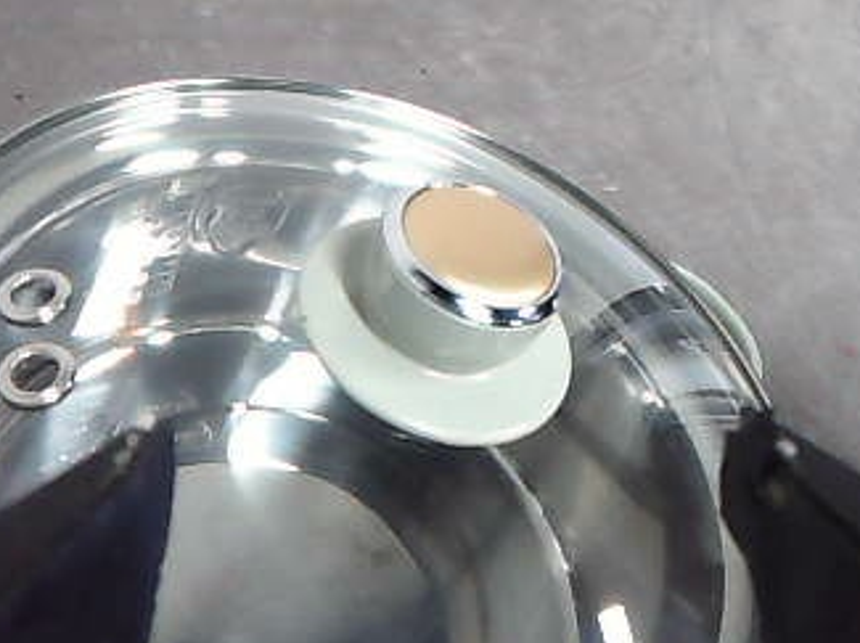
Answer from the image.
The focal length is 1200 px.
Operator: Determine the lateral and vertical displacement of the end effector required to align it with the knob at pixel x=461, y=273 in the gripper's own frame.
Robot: 0.1 inches right, 1.2 inches down
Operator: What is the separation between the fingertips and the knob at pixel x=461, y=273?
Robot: around 4.9 inches
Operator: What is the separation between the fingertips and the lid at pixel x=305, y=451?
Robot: around 11.2 inches
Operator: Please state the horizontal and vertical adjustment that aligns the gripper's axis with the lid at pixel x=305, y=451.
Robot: 2.0 inches left, 5.8 inches down
